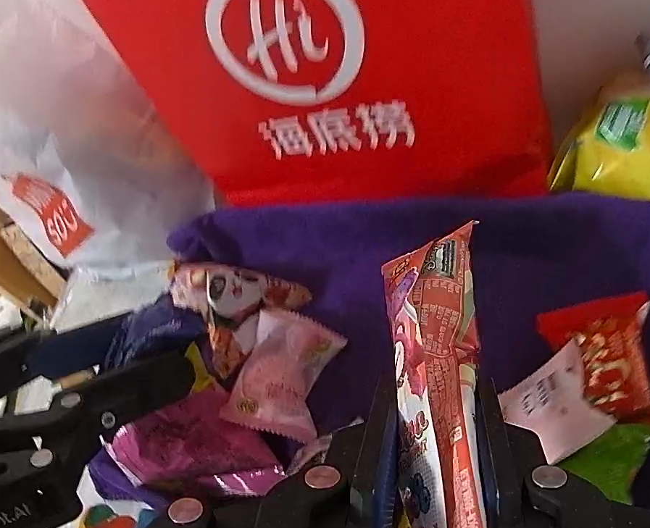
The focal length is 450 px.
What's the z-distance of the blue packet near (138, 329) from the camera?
0.163 meters or so.
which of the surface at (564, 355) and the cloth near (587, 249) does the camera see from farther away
Probably the cloth near (587, 249).
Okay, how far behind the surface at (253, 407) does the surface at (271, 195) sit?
0.078 meters, approximately.
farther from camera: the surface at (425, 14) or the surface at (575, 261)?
The surface at (575, 261), by depth.
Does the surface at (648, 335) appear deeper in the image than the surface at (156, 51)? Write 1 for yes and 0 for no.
0
